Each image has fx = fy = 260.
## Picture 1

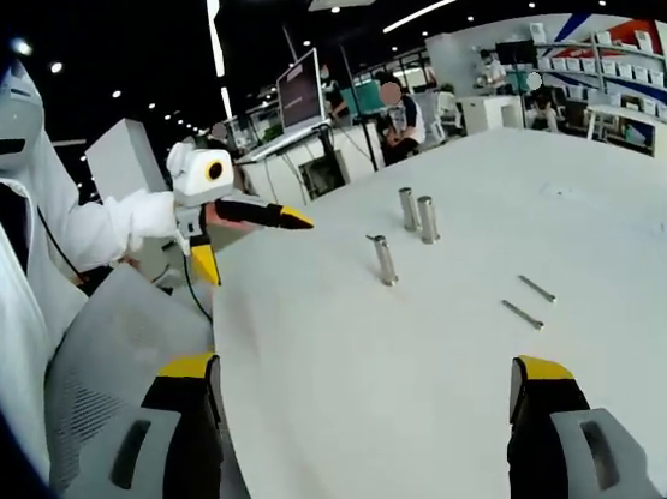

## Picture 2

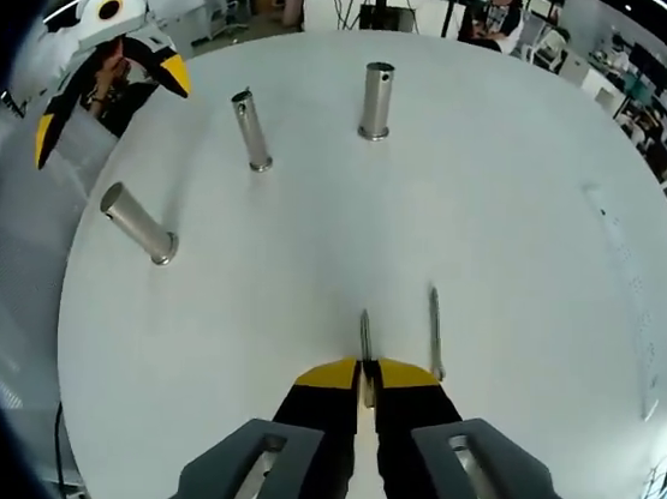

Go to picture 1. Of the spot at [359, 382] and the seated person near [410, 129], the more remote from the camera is the seated person near [410, 129].
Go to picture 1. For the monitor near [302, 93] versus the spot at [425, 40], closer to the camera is the monitor near [302, 93].
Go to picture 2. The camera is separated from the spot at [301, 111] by 219mm.
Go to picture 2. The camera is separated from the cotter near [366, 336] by 127mm.
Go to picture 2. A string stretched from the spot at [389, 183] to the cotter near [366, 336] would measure 106mm.
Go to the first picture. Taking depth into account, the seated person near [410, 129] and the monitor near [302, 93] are 1780mm apart.
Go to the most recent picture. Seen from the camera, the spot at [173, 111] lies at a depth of 246mm.
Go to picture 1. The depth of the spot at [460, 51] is 3614mm.
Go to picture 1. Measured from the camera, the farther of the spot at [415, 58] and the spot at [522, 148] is the spot at [415, 58].
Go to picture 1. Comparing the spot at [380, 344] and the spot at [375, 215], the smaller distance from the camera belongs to the spot at [380, 344].
